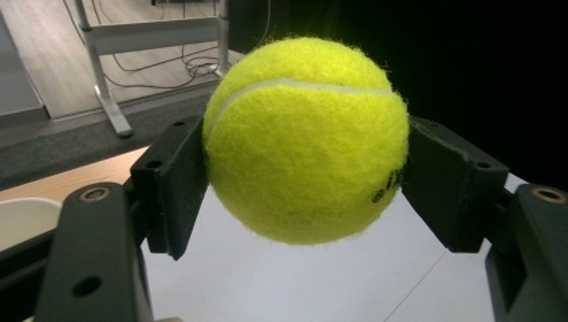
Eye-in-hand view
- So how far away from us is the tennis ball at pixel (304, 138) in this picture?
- 8.1 cm or so.
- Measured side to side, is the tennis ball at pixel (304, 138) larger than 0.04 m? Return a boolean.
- true
